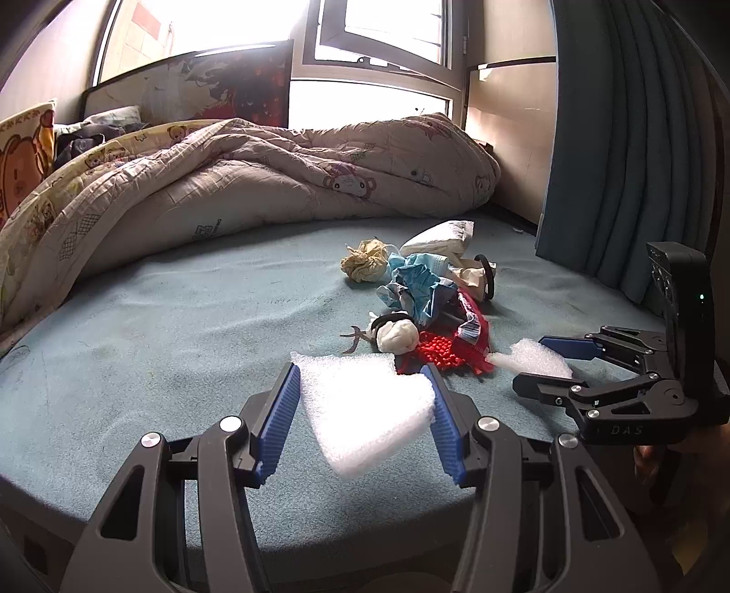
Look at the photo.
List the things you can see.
There are two grippers, pieces of white foam, a pile of small mixed items, a bunched quilt, a bed, a curtain and a window.
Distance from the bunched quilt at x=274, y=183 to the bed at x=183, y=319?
approximately 0.313 meters
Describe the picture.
A gripper holds a piece of white foam above a blue-green bed, with a second gripper at the right, a small pile of mixed items, and a bunched quilt near a bright window.
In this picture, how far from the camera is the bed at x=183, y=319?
approximately 0.231 meters
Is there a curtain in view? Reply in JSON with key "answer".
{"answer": "yes"}
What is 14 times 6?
It is 84.
